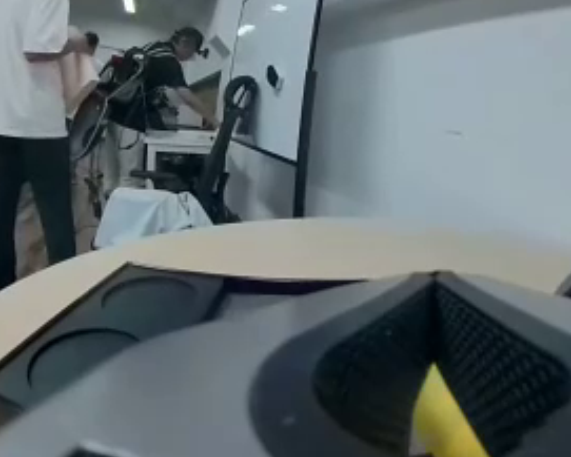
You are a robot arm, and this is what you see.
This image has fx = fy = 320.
Between the point at (163, 142) and the point at (352, 199), which is nearer the lens?

The point at (352, 199) is closer to the camera.

Which is the more faraway one, the point at (559, 72) or the point at (215, 78)?

Looks like the point at (215, 78).

Estimate depth: the point at (148, 247). Use inches.

About 23.4 inches.

